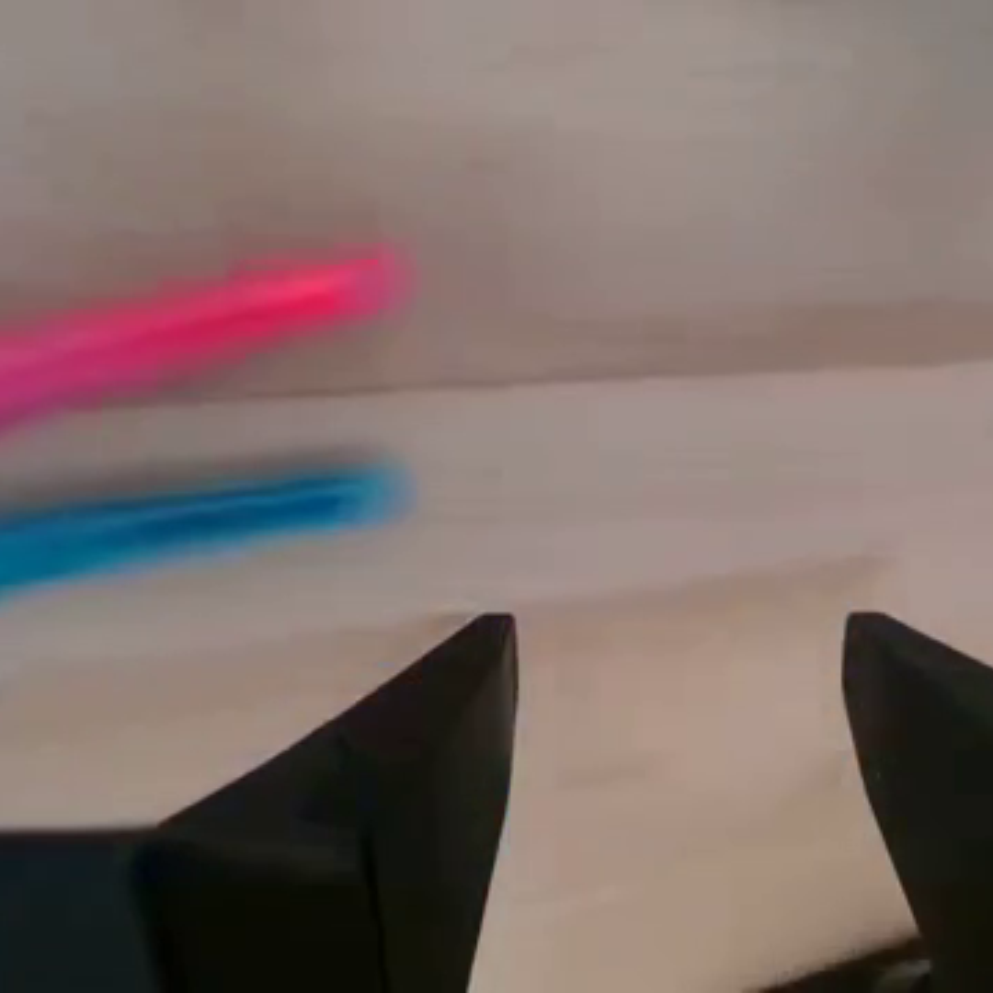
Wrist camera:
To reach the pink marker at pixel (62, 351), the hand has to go left.
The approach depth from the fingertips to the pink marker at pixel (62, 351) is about 2.8 centimeters.
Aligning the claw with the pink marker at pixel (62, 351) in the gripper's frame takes 8.7 centimeters left and 3.3 centimeters up.
